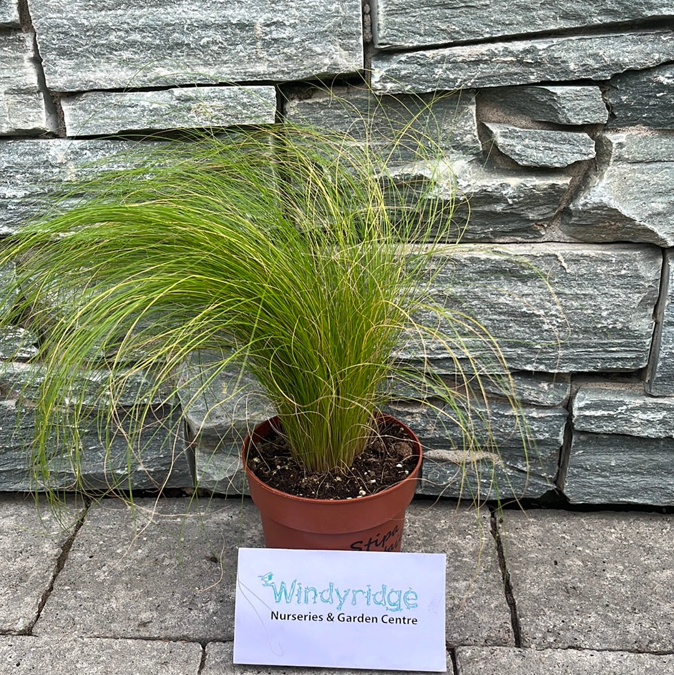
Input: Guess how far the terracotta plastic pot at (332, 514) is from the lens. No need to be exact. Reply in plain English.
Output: Approximately 76cm.
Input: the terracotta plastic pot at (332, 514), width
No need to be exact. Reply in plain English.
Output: 10cm wide.
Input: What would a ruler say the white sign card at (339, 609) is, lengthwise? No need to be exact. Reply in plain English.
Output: About 14cm.
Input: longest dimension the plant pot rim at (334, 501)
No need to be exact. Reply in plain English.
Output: It's about 12cm long.
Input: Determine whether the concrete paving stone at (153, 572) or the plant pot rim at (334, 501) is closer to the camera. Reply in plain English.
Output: The plant pot rim sits closer.
